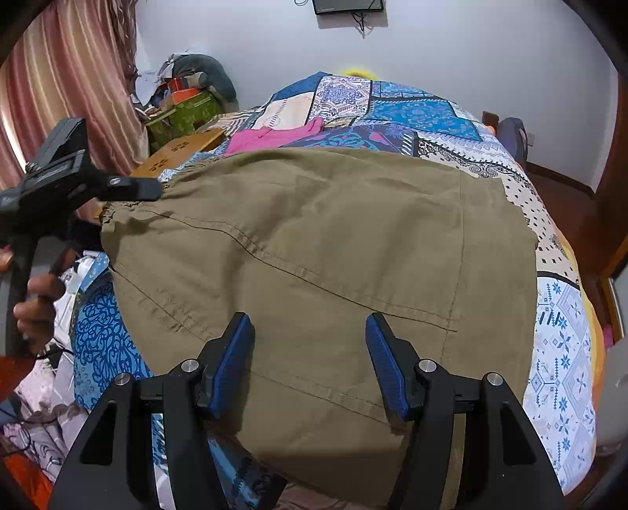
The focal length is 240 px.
### Tell me the distance between the camera and the spot at pixel (158,218).
Around 6.4 inches.

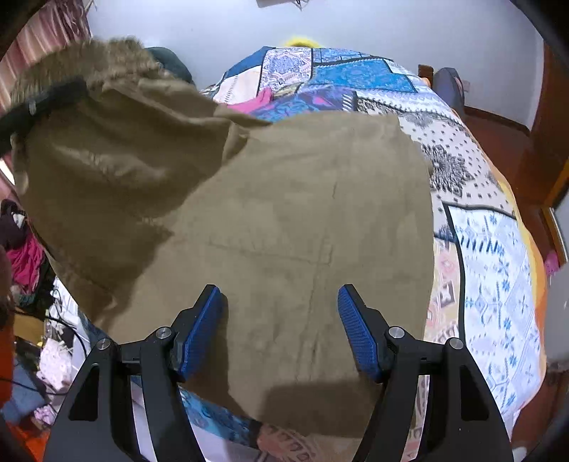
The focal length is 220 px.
### Tell me the distance between the camera and the spot at pixel (346,316).
Around 3.9 inches.

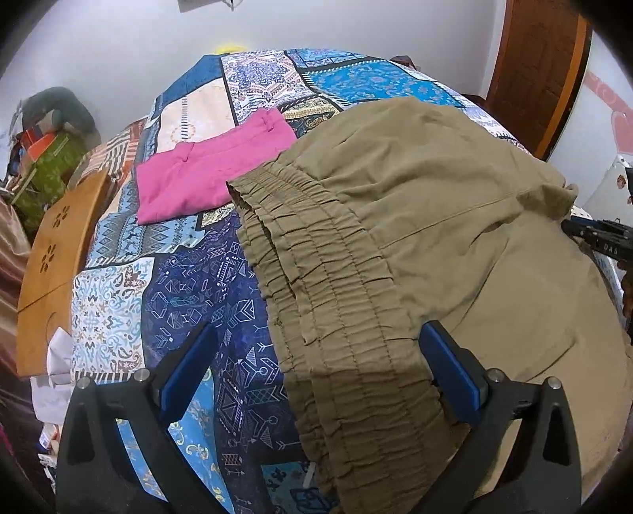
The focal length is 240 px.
### Tell me the distance between the camera and the spot at pixel (318,164).
Around 7.1 inches.

